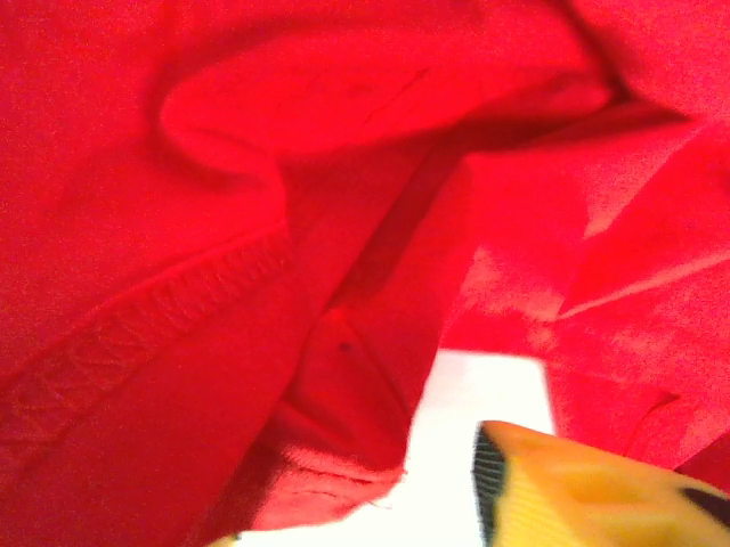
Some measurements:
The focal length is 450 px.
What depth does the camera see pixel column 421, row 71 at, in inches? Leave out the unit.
4.3
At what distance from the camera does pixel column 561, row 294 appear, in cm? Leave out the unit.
12.6
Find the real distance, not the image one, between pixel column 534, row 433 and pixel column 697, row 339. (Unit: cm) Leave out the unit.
9.2
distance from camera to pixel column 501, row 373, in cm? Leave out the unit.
13.9
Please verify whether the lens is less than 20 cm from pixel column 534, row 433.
Yes
